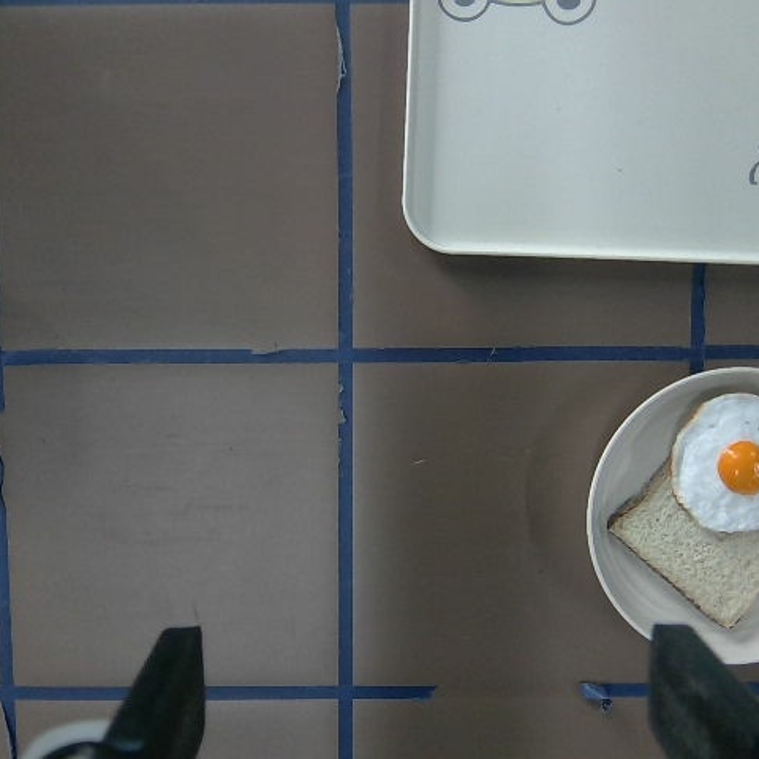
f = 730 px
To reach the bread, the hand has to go right.
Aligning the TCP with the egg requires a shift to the right.
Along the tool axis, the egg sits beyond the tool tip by 317 millimeters.
